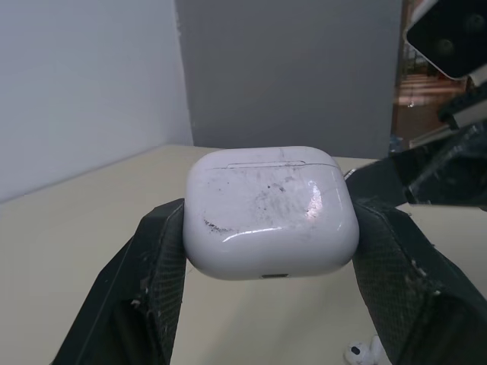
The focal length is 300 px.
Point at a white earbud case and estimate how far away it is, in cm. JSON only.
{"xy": [269, 213], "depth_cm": 8.4}
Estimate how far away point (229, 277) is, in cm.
8.2
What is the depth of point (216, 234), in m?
0.080
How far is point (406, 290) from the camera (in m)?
0.063
